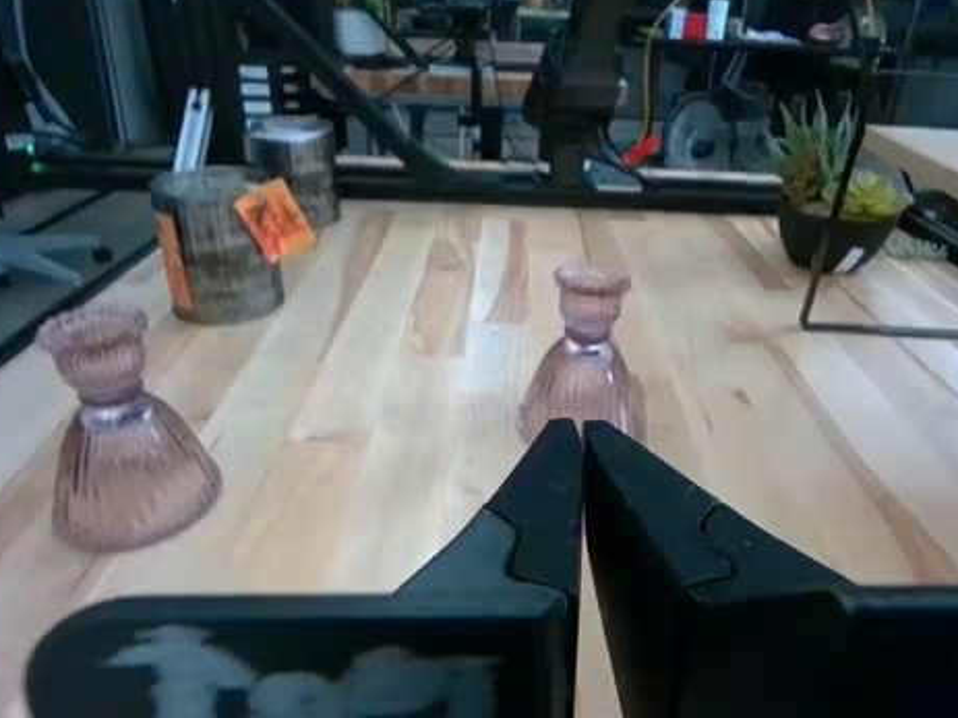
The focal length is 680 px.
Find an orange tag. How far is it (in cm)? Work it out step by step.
Location: (272, 214)
Edges: (257, 190), (293, 252)
Size in pixels = √((293 − 257)² + (252 − 190)²) = 72 px
Real size ≈ 4.7 cm
Depth = focal length × real size / size in pixels = 680 × 4.7 / 72 = 44.4 cm
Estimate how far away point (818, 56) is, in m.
4.071
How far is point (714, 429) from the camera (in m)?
0.378
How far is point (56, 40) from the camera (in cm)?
303.1
